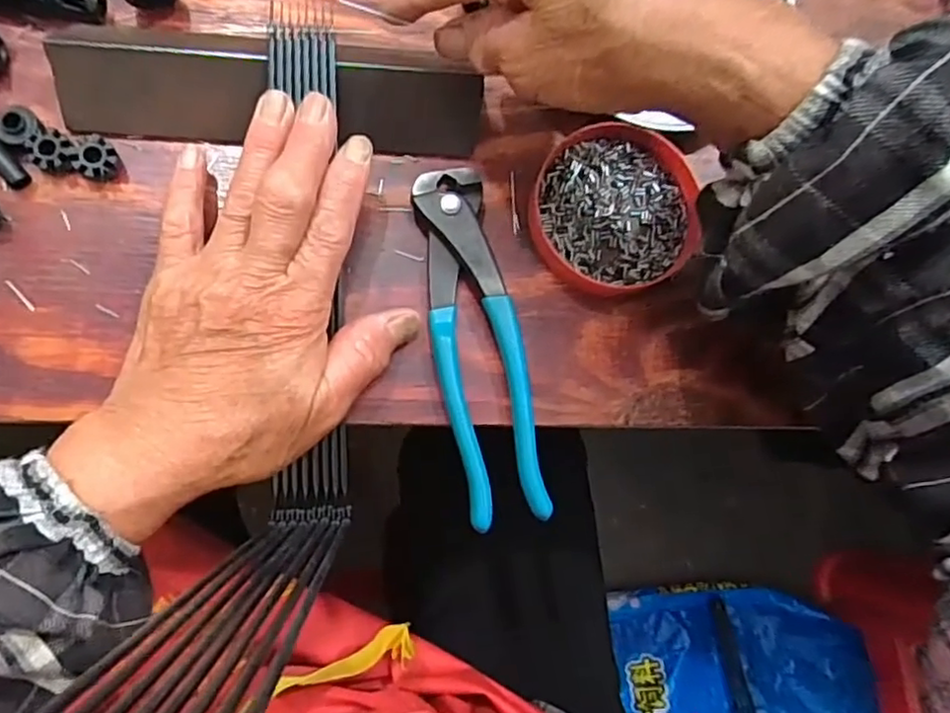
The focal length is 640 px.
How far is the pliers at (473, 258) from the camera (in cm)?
29.9
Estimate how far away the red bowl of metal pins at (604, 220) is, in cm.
31.2
